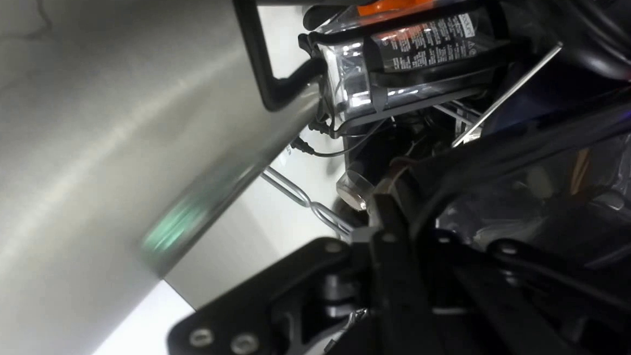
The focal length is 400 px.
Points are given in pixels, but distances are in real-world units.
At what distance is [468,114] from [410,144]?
1.114 feet

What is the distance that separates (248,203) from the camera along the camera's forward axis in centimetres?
67.1

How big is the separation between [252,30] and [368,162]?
65.3cm

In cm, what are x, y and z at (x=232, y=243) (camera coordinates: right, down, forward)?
(-14.3, 11.5, 69.8)

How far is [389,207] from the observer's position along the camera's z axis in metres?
0.153

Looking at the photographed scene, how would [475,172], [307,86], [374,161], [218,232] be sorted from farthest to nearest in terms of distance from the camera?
[374,161]
[218,232]
[307,86]
[475,172]

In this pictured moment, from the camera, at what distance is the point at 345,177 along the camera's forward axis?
2.698 feet

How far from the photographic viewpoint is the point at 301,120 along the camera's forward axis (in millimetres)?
202

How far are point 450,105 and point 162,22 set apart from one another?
32.5 centimetres

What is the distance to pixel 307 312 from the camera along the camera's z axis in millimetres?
122

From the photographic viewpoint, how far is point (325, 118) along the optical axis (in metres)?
0.394

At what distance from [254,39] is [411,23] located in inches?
9.35

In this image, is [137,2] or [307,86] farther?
[307,86]

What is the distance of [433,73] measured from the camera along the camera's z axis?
0.333 m

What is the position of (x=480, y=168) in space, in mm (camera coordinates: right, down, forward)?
(60, -3, 145)

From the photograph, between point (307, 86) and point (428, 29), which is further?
point (428, 29)

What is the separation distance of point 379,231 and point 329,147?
0.555m

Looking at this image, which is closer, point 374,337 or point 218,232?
point 374,337

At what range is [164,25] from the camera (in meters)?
0.103

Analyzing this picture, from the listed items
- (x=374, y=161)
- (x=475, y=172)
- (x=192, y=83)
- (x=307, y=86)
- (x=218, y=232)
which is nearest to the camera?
(x=192, y=83)

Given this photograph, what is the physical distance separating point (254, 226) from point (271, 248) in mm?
124

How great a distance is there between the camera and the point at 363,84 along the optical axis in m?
0.341

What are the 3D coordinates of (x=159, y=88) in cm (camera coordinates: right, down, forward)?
(-4.4, -2.5, 11.3)
